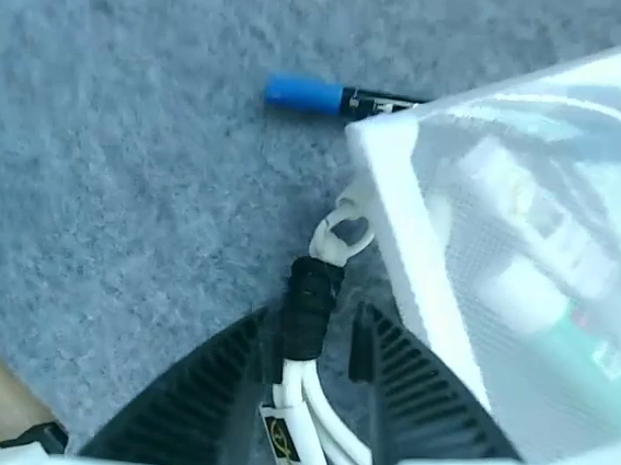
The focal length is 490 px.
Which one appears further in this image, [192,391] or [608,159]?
[608,159]

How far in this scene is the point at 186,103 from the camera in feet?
0.583

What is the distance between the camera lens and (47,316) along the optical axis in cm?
17.9

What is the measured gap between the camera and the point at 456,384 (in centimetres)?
9.7

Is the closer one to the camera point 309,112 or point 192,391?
point 192,391

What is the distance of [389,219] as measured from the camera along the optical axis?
13.1 cm

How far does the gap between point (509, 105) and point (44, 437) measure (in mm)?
194

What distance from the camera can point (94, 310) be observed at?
7.04 inches

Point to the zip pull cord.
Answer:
(307, 304)

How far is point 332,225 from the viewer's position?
0.161m

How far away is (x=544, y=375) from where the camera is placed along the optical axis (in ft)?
0.540

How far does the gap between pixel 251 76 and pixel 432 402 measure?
0.129 m

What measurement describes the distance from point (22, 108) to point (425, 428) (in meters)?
0.175

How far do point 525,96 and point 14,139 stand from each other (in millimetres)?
176

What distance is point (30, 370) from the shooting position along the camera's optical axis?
179 millimetres

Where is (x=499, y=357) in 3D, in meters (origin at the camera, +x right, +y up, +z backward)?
(0.063, -0.042, -0.165)

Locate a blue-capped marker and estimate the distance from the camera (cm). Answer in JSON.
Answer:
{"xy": [307, 94], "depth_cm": 16.7}

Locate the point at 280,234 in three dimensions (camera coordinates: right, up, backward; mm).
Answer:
(-10, -1, -175)
